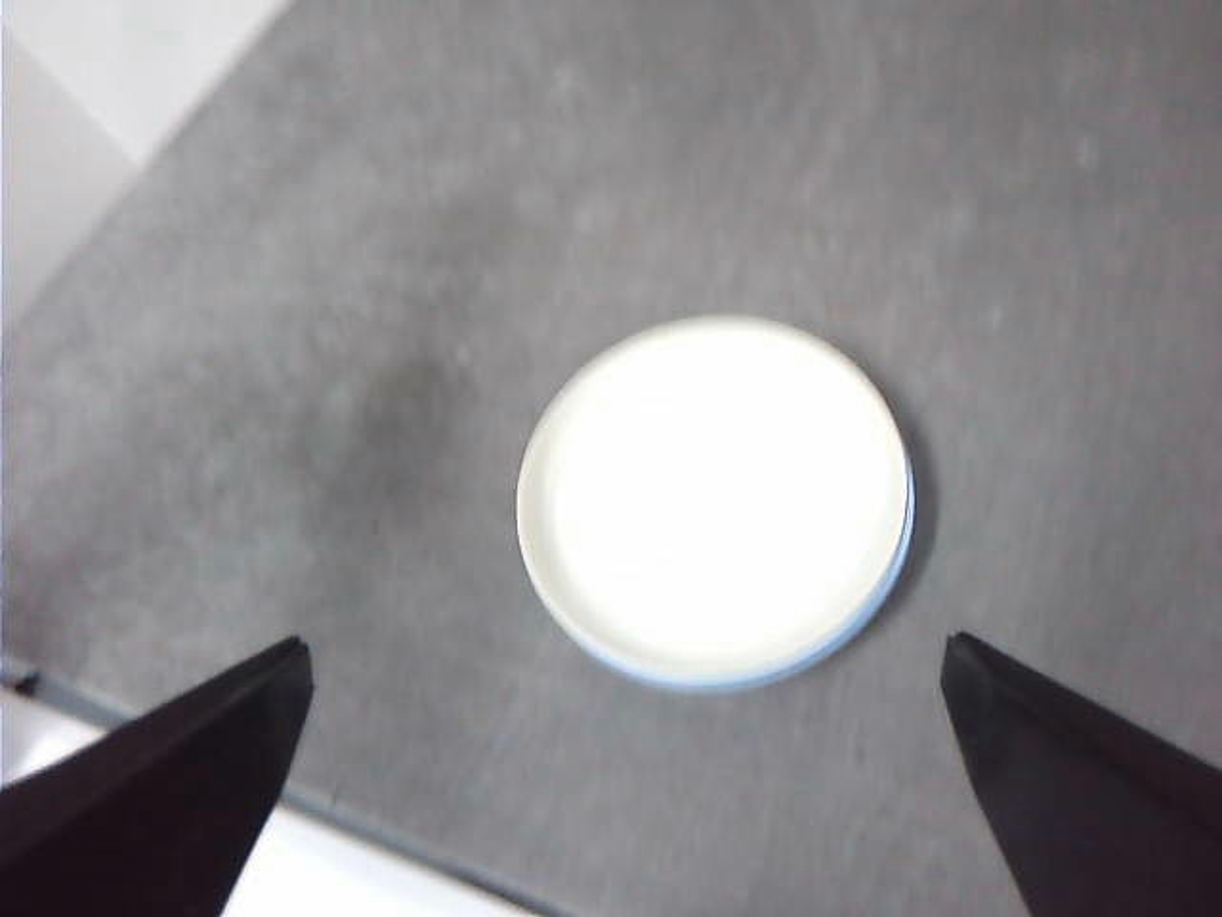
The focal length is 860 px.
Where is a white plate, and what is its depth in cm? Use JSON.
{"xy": [711, 497], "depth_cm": 47.4}
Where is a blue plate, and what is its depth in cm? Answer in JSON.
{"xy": [879, 593], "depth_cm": 40.4}
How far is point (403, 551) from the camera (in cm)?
51.8
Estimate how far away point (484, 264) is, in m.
0.625
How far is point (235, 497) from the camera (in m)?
0.581
